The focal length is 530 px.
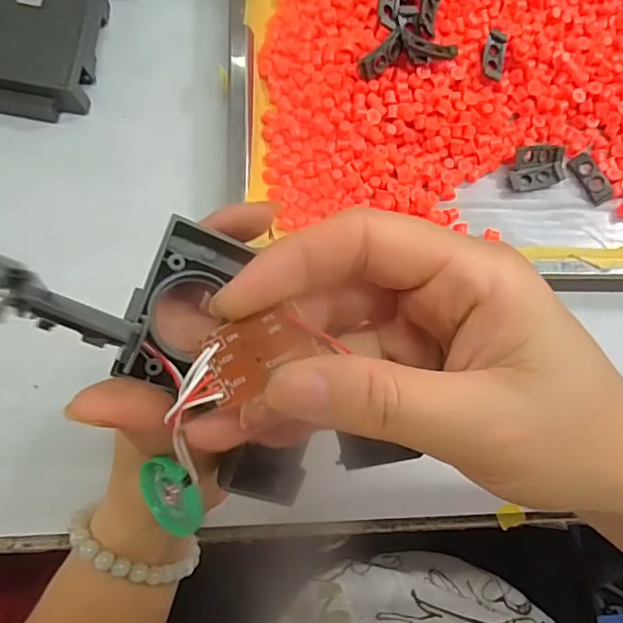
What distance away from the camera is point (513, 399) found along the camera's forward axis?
0.120 m

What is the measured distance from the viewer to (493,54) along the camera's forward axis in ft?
1.085

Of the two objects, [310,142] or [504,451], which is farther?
[310,142]

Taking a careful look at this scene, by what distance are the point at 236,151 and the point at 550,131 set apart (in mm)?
197

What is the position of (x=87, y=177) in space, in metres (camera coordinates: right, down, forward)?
(-0.129, -0.076, 0.327)

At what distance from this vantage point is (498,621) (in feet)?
0.842

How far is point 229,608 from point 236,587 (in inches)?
0.68

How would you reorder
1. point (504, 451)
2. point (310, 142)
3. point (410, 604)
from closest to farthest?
point (504, 451)
point (410, 604)
point (310, 142)

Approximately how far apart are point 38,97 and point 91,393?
248mm

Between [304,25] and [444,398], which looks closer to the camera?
[444,398]

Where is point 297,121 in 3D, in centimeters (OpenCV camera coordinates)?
(-0.7, -11.1, 32.2)

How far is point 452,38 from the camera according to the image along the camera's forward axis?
0.340 m

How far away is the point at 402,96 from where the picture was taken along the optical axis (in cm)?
32.6

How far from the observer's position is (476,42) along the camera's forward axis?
340 millimetres

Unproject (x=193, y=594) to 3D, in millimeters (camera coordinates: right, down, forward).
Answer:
(-96, 234, 427)

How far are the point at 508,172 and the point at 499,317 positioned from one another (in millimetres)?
239

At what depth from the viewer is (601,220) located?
0.324 meters

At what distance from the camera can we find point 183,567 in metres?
0.237

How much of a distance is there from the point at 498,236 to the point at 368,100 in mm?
112

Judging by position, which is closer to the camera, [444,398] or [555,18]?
[444,398]

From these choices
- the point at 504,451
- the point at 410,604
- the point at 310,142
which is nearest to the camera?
the point at 504,451

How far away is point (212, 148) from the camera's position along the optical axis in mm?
331

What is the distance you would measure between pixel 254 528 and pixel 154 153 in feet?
0.739
